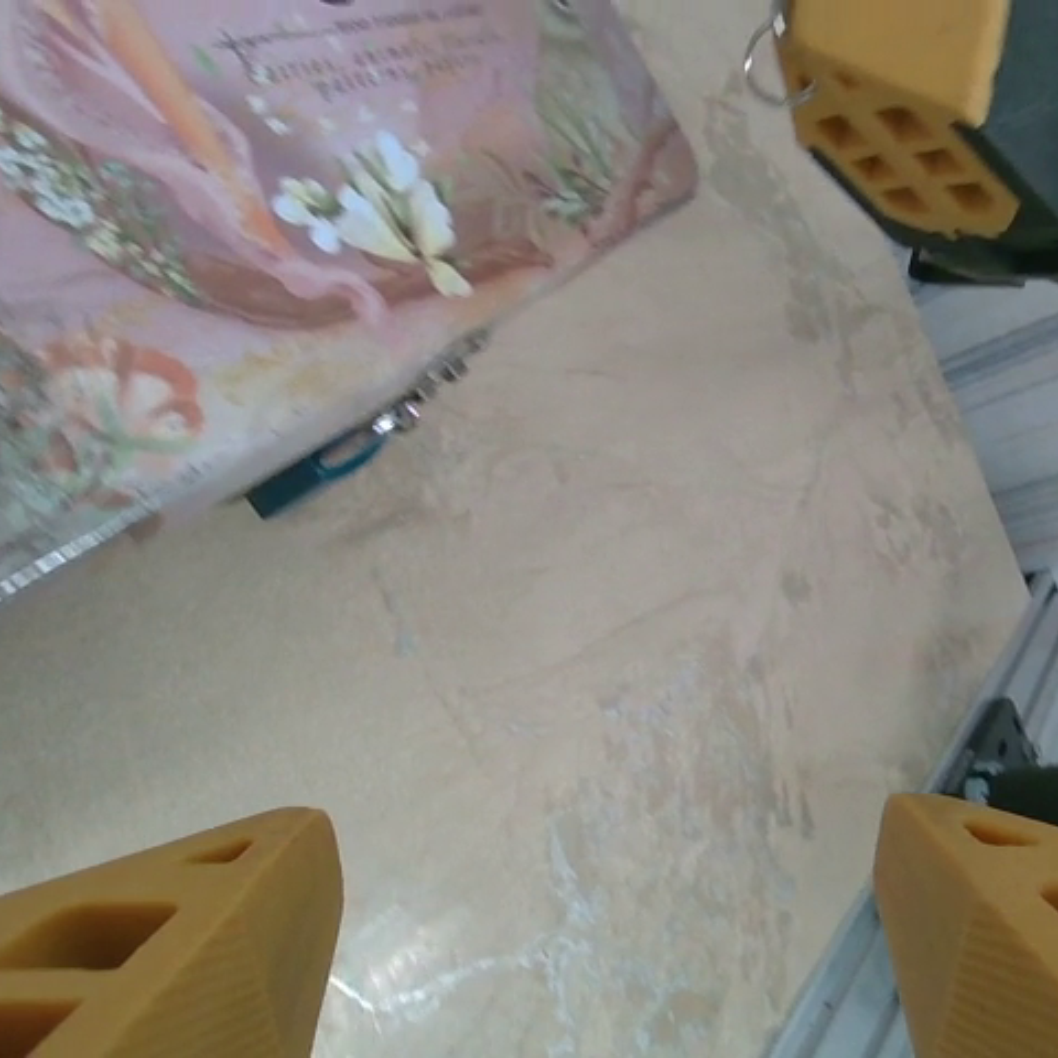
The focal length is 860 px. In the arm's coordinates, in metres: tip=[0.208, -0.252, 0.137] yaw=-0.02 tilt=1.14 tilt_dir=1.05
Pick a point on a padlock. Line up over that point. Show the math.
Padlock: pixel (316, 474)
Where the gripper would land: (153, 884)
Offset right in the picture ≈ 0.002 m
Offset up in the picture ≈ 0.083 m
Picture right, in the arm's axes = (cos(yaw), sin(yaw)) = (cos(-0.02), sin(-0.02)) = (1.000, -0.020)
Picture up, in the arm's axes = (-sin(yaw), cos(yaw)) = (0.020, 1.000)
Move = offset right · picture right + offset up · picture up = 0.002 · (1.000, -0.020) + 0.083 · (0.020, 1.000) = (0.004, 0.083) m
Goal = tip + move = (0.208, -0.252) + (0.004, 0.083) = (0.212, -0.169) m
Length of the move = √(0.004² + 0.083²) = 0.083 m
Lined up before the move (within 0.02 m)? 0.083 ≥ 0.02, so no
